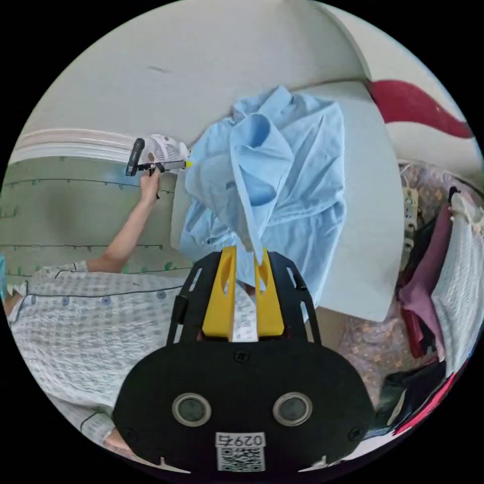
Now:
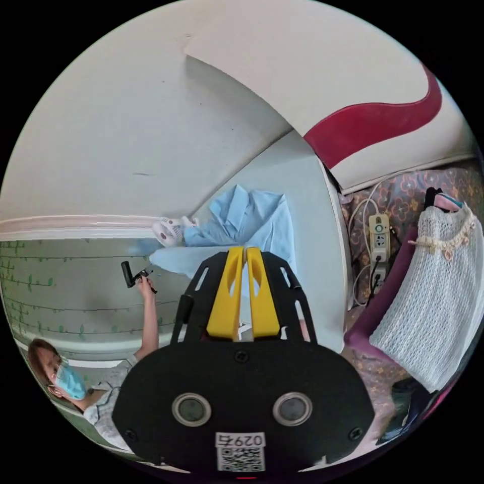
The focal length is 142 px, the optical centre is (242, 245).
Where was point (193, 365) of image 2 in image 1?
on the gripper
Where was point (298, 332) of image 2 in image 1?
on the gripper
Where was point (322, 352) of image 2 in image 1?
on the gripper
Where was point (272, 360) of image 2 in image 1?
on the gripper
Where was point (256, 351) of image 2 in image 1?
on the gripper
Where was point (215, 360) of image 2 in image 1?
on the gripper
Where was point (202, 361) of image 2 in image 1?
on the gripper
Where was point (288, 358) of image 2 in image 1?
on the gripper
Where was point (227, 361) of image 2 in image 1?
on the gripper
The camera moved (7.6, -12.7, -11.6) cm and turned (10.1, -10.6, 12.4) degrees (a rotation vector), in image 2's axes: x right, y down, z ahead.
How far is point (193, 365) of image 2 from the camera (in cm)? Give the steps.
In image 1: it moves with the camera, so can't triangulate
Depth ≈ 4.0 cm
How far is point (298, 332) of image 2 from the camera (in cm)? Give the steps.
In image 1: it moves with the camera, so can't triangulate
Depth ≈ 5.5 cm
